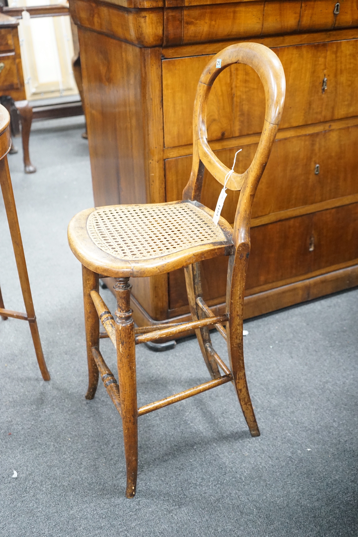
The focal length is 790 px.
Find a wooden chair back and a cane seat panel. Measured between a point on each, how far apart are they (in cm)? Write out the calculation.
Wooden chair back: pixel (268, 132), depth ≈ 156.2 cm
Cane seat panel: pixel (147, 237), depth ≈ 169.4 cm
Offset across the image ≈ 31.9 cm
Depth offset = 169.4 - 156.2 = 13.2 cm
Total distance = √(offset across the image² + depth offset²) = √(31.9² + 13.2²) = 34.5 cm
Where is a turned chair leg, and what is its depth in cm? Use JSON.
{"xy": [128, 380], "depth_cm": 166.2}
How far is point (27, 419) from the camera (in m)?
1.991
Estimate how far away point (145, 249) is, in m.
1.640
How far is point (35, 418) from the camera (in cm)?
199.3
